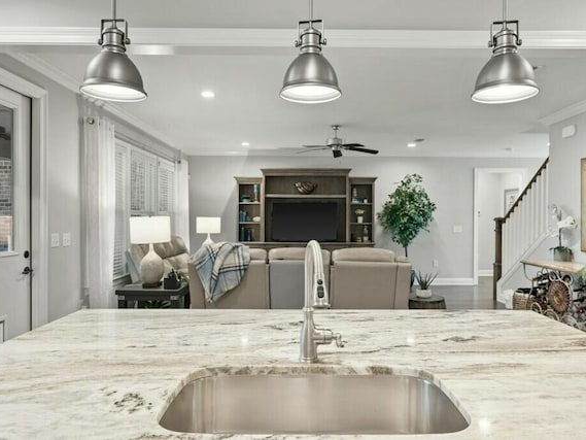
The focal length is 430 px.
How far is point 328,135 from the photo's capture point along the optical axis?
6.38 metres

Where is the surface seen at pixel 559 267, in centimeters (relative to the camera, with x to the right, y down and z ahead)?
(258, 46, 405)

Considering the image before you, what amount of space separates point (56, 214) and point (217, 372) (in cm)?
320

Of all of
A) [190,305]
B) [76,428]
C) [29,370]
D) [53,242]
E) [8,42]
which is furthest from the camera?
[190,305]

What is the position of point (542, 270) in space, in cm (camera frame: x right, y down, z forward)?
(285, 58, 480)

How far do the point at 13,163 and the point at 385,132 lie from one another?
451 cm

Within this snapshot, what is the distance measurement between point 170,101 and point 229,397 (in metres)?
4.07

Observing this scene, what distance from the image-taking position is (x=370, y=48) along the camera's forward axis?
2652mm

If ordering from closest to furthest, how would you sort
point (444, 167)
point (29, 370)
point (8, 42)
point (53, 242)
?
1. point (29, 370)
2. point (8, 42)
3. point (53, 242)
4. point (444, 167)

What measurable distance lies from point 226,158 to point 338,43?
225 inches

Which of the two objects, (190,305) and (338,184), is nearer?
(190,305)

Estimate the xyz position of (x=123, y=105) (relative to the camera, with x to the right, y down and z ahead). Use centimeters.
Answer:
(-193, -130, 493)

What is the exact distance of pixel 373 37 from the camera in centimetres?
260

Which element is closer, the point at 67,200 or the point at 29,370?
the point at 29,370

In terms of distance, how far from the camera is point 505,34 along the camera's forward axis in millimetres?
1519

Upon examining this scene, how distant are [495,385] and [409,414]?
0.26 m

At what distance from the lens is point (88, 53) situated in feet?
9.14

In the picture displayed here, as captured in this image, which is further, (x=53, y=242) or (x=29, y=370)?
(x=53, y=242)

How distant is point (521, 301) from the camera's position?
473 centimetres

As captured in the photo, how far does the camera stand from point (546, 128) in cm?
561

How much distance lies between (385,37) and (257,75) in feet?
4.78

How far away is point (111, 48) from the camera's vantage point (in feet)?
5.01

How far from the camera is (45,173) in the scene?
356 cm
